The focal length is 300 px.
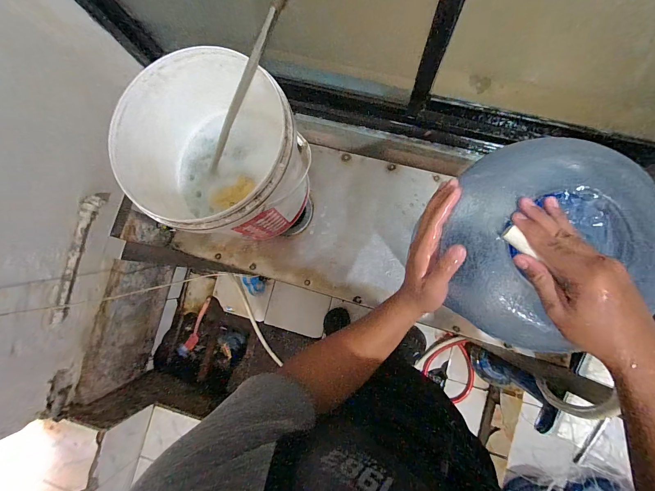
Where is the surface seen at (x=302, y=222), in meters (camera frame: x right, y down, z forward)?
(-0.063, -0.059, 0.770)

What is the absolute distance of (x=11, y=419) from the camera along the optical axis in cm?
87.0

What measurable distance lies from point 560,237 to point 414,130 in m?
0.52

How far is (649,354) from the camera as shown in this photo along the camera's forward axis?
26.2cm

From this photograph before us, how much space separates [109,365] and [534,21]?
1.73 meters

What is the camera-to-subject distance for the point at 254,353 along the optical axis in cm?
142.1

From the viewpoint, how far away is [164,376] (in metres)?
1.45

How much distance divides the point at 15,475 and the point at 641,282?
158.4cm

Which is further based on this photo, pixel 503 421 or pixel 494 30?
pixel 503 421

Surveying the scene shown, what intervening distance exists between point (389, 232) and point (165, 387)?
4.500 ft

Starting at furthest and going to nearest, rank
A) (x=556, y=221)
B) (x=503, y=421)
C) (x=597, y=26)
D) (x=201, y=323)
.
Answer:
(x=201, y=323)
(x=503, y=421)
(x=597, y=26)
(x=556, y=221)

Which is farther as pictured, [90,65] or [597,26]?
[90,65]

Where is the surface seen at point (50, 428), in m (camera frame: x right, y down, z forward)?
(-0.900, 0.593, 0.982)

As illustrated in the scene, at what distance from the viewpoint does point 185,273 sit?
4.760 feet

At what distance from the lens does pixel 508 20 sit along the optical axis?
0.82 meters

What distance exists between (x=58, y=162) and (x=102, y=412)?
0.92 m

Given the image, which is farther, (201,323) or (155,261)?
(201,323)

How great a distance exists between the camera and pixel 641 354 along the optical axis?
0.866 ft

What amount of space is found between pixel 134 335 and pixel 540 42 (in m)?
1.67

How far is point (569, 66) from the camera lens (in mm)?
789

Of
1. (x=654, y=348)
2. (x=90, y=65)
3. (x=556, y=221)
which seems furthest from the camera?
(x=90, y=65)

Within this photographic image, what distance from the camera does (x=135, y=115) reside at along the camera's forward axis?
544 mm

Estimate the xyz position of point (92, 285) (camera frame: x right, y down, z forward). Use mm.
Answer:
(-770, 131, 990)
